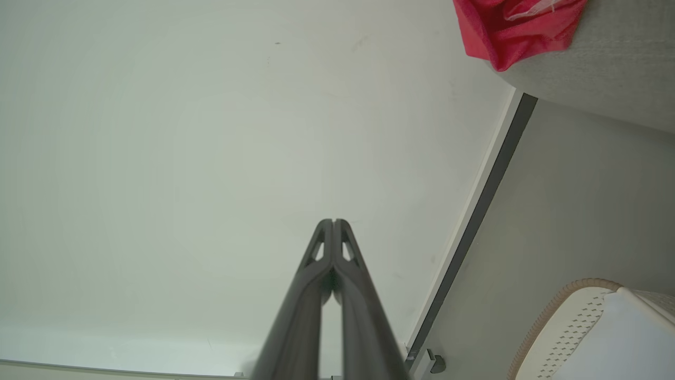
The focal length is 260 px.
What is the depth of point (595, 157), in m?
0.456
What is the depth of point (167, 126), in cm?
57.2
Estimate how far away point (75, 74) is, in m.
0.502
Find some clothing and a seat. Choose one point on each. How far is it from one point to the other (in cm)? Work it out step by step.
Clothing: at (514, 26), depth ~ 20.2 cm
Seat: at (611, 63), depth ~ 16.7 cm
Difference in the image plane ~ 6.7 cm
Depth difference = 20.2 - 16.7 = 3.5 cm
Straight-line distance = sqrt(difference in the image plane**2 + depth difference**2) = sqrt(6.7**2 + 3.5**2) = 7.6 cm
